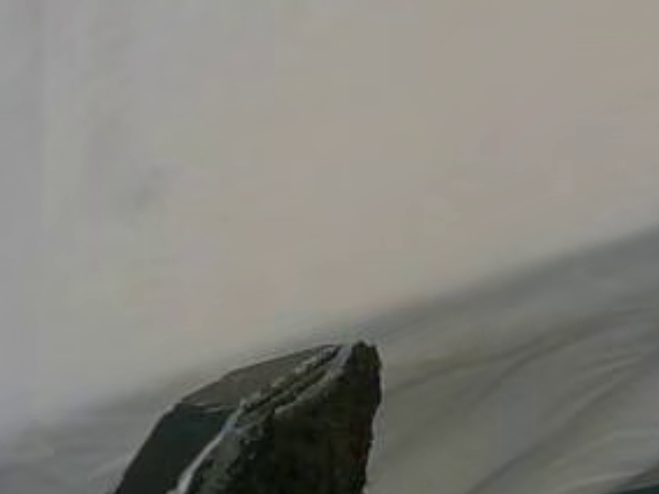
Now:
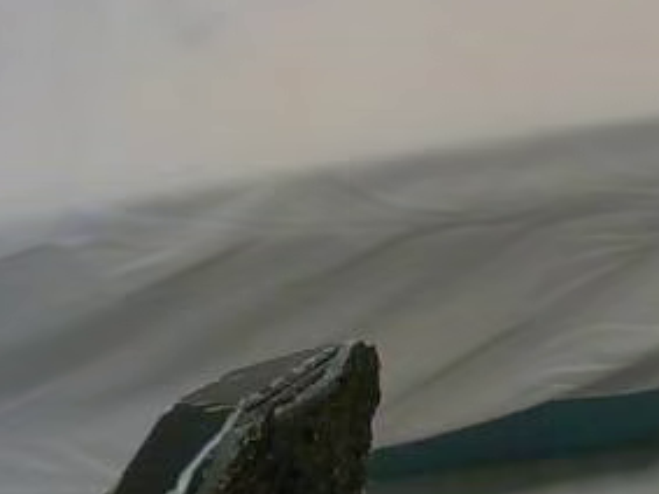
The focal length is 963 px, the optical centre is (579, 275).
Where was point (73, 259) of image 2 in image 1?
[45, 468]
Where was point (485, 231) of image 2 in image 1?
[480, 367]
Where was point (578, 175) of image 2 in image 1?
[570, 299]
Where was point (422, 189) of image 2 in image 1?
[406, 339]
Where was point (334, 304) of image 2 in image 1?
hidden
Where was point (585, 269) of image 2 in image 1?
[591, 383]
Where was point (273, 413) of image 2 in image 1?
on the gripper
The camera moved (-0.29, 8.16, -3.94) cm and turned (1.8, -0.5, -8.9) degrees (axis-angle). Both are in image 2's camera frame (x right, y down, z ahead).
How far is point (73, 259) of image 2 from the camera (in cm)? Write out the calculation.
In image 1: (45, 468)
Lens distortion: small
With the camera's turn undone = (45, 468) rotated by (-1.8, 0.5, 8.9) degrees = (27, 414)
Disparity in y = 414 - 259 = 155 px
Pixels from centre = 414 - 275 = 139 px
Depth = (focal length * move down - pixels from centre * move ahead) / disparity = (963 * 8.16 - 139 * (-3.94)) / 155 = (7858.08 - (-547.66)) / 155 = 8405.74 / 155 = 54.2 cm
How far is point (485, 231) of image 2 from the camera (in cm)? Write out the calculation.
In image 1: (480, 367)
Lens distortion: small
With the camera's turn undone = (480, 367) rotated by (-1.8, 0.5, 8.9) degrees = (473, 382)
Disparity in y = 382 - 231 = 151 px
Pixels from centre = 382 - 275 = 107 px
Depth = (focal length * move down - pixels from centre * move ahead) / disparity = (963 * 8.16 - 107 * (-3.94)) / 151 = (7858.08 - (-421.58)) / 151 = 8279.66 / 151 = 54.8 cm
